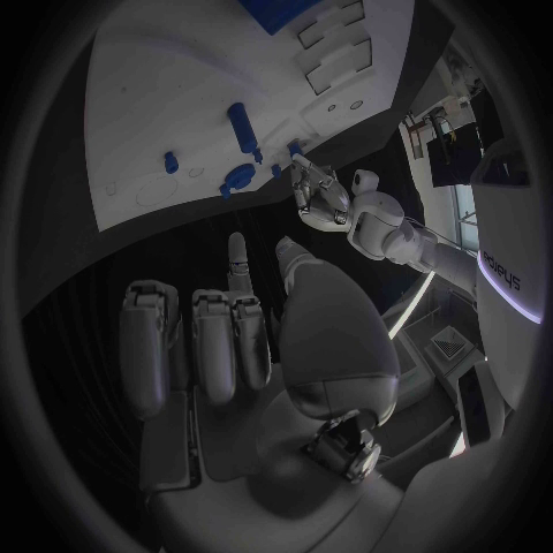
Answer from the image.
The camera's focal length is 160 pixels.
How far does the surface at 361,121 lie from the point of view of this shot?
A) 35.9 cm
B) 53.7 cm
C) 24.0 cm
C)
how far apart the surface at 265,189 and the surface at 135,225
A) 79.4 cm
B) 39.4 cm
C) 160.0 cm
B)
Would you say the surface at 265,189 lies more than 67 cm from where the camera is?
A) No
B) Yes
A)
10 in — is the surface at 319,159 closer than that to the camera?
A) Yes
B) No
B)
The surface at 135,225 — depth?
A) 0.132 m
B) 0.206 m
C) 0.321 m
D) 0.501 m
B)
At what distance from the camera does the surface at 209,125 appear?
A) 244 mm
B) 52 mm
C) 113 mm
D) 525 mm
C)
